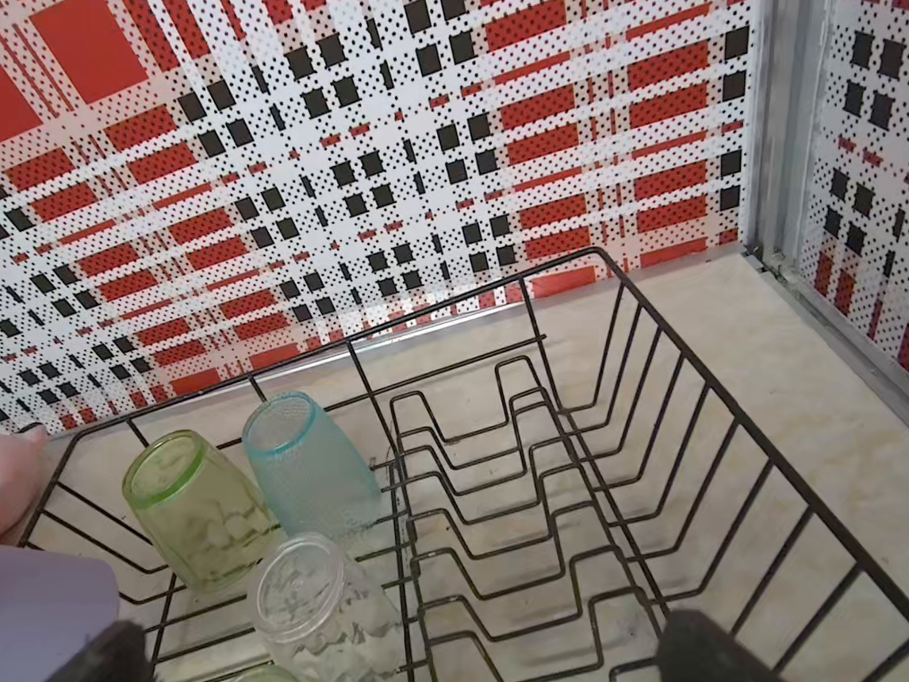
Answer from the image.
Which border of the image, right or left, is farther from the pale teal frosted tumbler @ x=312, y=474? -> Right.
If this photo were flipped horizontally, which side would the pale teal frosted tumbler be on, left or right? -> Right.
